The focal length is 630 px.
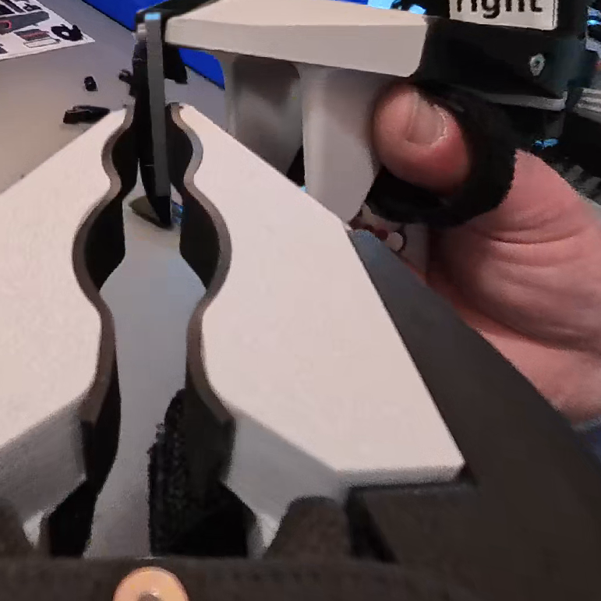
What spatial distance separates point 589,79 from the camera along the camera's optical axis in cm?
20.3

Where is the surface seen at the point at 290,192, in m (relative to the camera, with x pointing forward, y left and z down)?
(0.104, 0.002, -0.018)

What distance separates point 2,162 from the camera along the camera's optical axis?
303mm

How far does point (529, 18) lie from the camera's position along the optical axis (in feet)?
0.773

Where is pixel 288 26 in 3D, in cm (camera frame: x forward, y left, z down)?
(13.6, 0.3, -6.3)

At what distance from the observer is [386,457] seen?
7.2 cm

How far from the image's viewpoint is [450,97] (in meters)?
0.171

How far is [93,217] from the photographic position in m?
0.092

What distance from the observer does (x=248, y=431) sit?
0.072 m

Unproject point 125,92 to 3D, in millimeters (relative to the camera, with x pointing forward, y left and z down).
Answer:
(414, 124, -149)

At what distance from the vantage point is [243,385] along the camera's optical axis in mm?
75

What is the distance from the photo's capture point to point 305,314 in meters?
0.085
